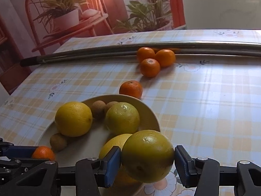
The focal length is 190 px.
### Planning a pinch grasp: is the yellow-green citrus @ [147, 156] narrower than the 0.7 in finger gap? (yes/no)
No.

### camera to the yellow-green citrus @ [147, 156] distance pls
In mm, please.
130

